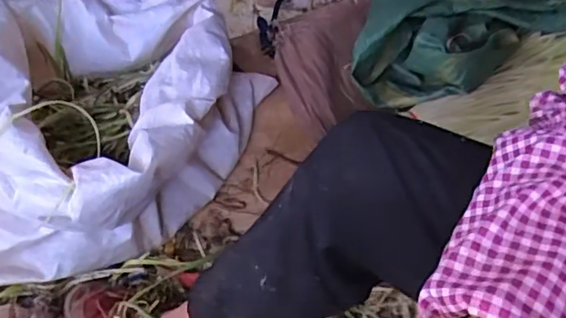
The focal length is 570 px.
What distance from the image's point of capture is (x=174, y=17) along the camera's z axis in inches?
35.90

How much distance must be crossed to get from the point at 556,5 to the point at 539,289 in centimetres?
82.0

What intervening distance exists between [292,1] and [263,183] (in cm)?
44.1

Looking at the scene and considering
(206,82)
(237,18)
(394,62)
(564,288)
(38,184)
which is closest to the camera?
(564,288)

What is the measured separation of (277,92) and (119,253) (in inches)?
15.04

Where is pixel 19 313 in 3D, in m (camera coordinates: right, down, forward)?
(-0.349, 0.204, 0.780)

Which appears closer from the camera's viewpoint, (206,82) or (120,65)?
(206,82)

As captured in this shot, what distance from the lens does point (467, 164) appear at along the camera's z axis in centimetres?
45.8

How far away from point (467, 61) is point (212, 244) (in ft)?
1.589

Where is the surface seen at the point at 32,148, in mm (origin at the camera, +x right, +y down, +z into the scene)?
(-311, -13, 716)

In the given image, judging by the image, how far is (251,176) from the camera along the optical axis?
0.947m

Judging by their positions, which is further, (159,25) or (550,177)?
(159,25)

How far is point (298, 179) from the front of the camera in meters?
0.516

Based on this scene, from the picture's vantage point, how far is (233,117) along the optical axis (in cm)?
92.4

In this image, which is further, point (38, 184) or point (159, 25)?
point (159, 25)

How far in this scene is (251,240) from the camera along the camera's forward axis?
0.583 meters

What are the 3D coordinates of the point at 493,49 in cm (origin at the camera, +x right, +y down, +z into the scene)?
(34.3, -17.9, 91.1)

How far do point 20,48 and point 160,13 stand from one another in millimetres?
220

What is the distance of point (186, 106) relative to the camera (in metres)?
0.792

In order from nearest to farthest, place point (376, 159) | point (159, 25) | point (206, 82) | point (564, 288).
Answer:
point (564, 288), point (376, 159), point (206, 82), point (159, 25)

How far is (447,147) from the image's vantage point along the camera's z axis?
0.467 meters

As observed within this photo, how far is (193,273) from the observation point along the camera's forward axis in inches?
32.08

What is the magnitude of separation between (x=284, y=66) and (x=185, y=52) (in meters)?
0.223
